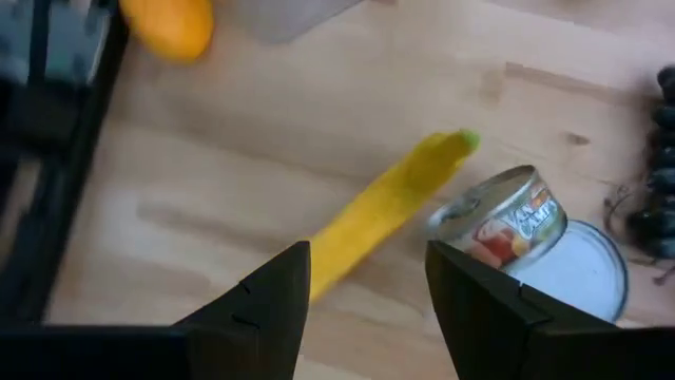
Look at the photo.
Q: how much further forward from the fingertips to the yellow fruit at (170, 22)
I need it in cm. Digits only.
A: 16.2
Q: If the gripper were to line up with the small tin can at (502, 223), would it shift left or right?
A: right
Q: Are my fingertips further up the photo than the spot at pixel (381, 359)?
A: Yep
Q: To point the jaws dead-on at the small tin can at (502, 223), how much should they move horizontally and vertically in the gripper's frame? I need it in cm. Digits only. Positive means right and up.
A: 7.5, -2.1
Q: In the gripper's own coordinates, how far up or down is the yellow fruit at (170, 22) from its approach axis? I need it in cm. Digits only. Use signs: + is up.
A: 8.6
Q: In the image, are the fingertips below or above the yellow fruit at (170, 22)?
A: Below
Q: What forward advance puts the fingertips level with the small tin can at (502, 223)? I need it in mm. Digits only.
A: 67
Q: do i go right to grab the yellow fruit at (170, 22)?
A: Nope
